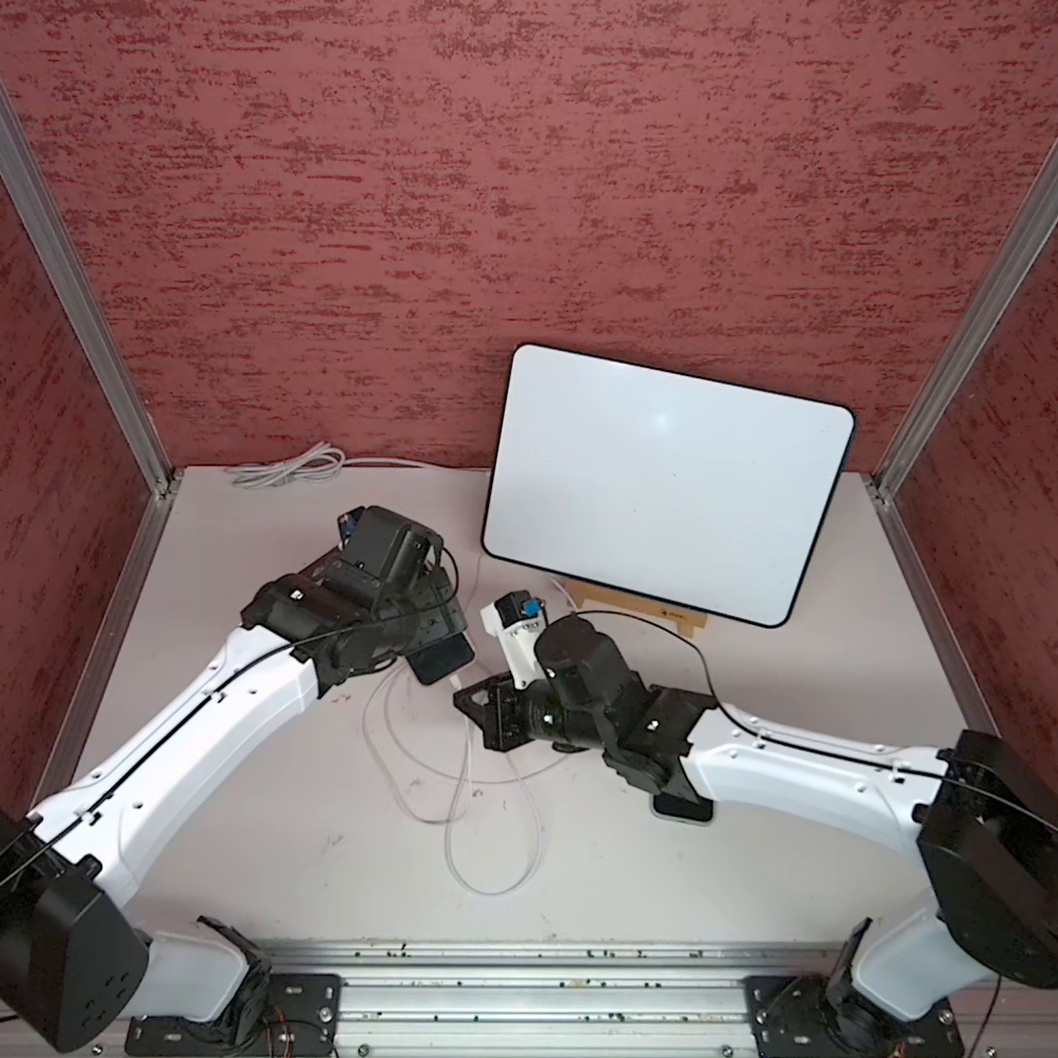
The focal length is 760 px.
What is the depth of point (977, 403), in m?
1.07
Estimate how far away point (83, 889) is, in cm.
39.7
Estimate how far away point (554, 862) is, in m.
0.85
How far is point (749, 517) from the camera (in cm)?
93.1
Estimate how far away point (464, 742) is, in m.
0.94
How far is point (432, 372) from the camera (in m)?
1.12
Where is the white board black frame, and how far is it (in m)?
(682, 489), 0.918 m
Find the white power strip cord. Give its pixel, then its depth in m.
(321, 456), 1.212 m
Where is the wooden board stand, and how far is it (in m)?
(686, 623), 1.022 m
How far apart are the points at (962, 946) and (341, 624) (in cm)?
44.9
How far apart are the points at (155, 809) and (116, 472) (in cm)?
84.1
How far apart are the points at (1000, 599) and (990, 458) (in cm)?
19.0
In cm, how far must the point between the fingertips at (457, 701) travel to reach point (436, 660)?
5.0
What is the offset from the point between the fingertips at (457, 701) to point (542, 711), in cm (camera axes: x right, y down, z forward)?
8.3, -1.2, -10.6
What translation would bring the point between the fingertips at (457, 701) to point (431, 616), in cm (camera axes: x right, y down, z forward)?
-2.0, -10.0, -10.1
